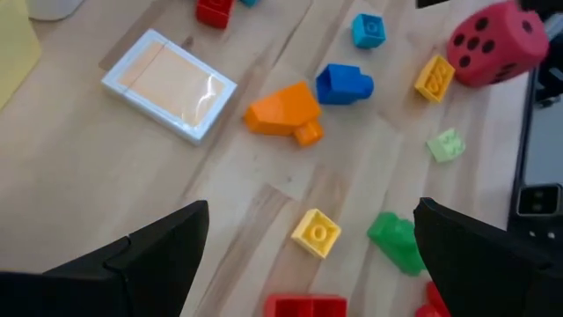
What's the lateral misalignment of the blue brick near <368, 26> relative to the jaws?
[a] 0.089 meters left
[b] 0.089 meters right
Answer: b
Would you say the pink-red die near <499, 42> is left or right of the gripper?
[a] left
[b] right
Answer: b
By how much should the gripper move forward to bring its tips level with the pink-red die near <499, 42>?
[a] 0.542 meters
[b] 0.274 meters
Answer: b
